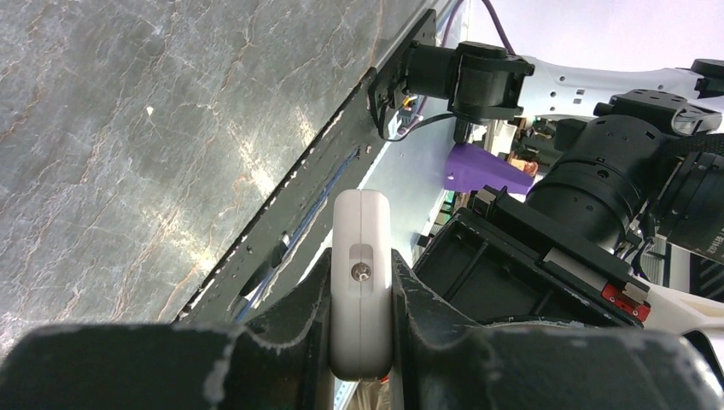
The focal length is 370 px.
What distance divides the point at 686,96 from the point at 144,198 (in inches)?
20.21

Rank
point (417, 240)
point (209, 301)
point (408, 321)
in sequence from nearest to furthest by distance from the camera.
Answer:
point (408, 321)
point (209, 301)
point (417, 240)

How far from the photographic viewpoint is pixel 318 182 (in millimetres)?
383

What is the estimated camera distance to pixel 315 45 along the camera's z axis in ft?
1.02

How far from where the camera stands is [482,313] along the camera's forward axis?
191mm

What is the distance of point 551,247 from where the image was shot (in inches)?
7.35

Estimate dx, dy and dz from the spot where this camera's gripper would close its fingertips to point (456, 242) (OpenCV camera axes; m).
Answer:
(0.052, 0.001, 0.059)

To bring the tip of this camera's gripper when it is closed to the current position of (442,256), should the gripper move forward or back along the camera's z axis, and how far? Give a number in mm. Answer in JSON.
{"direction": "forward", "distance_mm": 58}

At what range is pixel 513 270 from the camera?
19.3 centimetres

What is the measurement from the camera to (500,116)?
43.5 cm

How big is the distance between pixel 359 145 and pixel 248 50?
0.676 ft

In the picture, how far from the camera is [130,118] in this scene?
0.19 metres

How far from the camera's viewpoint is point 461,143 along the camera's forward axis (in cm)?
91.5

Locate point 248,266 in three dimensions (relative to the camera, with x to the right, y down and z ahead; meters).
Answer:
(-0.103, 0.053, 0.318)

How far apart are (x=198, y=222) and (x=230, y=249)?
1.77 inches

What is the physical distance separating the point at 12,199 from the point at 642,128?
12.99 inches

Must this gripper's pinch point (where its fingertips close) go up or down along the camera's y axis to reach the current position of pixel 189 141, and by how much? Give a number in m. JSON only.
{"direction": "up", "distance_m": 0.059}

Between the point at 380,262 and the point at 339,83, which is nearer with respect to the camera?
the point at 380,262

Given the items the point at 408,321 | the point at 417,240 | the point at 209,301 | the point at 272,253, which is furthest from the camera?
the point at 417,240

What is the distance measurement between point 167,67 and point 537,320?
0.23 meters

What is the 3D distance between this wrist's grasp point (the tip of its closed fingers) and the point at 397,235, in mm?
558

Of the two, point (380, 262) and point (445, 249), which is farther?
point (445, 249)

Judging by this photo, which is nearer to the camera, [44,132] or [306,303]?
[306,303]

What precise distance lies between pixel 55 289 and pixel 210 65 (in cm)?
14.7

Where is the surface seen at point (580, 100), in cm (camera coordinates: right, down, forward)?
(24.2, -11.9, 41.3)

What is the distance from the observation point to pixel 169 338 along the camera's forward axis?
0.03m

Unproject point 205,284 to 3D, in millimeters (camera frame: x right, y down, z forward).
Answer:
(-122, 59, 275)
